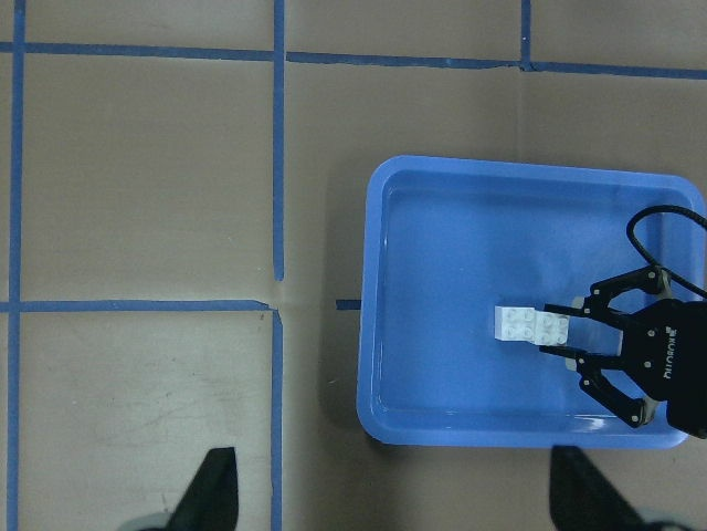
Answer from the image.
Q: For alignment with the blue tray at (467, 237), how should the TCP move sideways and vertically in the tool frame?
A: 9.5 cm to the right / 4.8 cm up
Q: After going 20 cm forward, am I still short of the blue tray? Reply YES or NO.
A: YES
